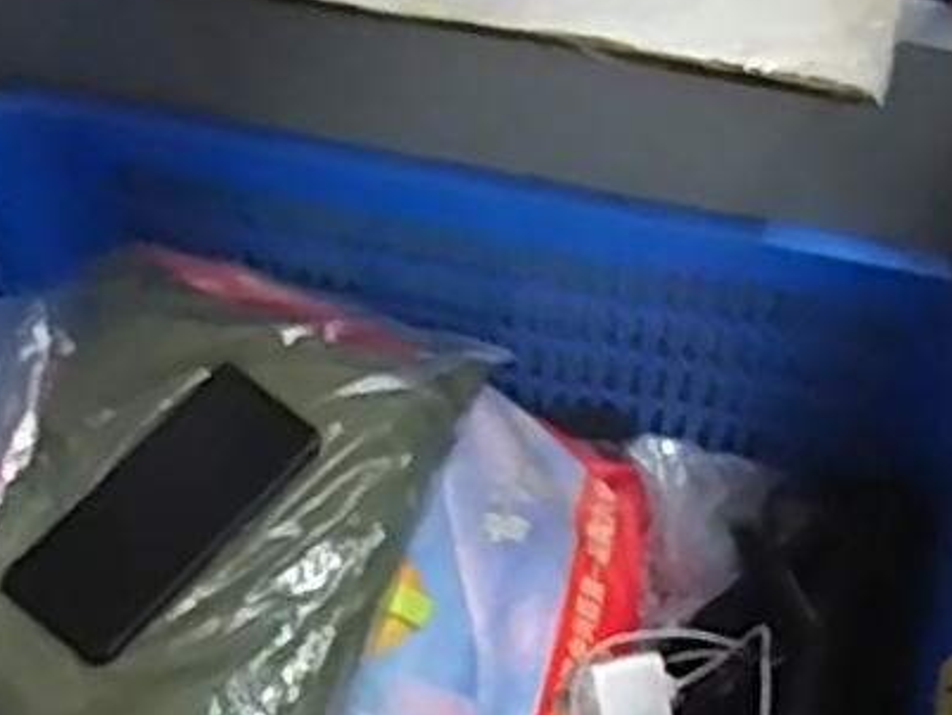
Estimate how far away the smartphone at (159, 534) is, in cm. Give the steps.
Edges: (44, 631), (280, 401)
True size across the line of sight: about 18.0 cm
Size in pixels = sqrt((280 - 44)^2 + (631 - 401)^2) = 330 px
Focal length: about 1520 px
Depth = focal length * true size / size in pixels = 1520 * 18.0 / 330 = 82.9 cm
